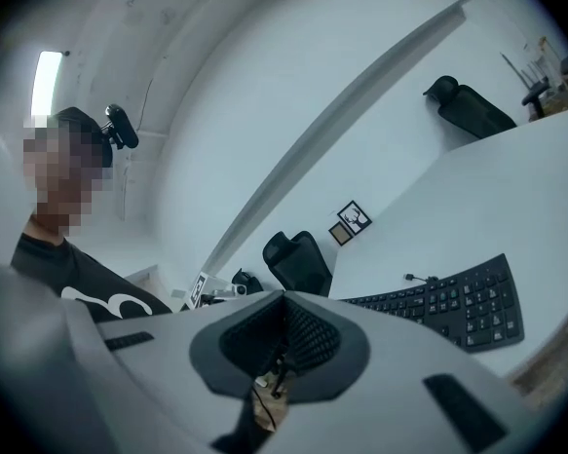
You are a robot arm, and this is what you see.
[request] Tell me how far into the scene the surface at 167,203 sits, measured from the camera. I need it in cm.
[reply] 160.9
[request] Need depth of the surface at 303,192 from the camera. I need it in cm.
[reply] 103.8
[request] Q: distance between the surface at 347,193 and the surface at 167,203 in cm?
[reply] 204.2
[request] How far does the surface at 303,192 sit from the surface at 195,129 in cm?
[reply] 124.6
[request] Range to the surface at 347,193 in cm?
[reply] 92.0
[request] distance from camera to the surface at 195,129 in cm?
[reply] 116.7
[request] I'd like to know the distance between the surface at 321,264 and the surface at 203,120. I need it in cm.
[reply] 161.4
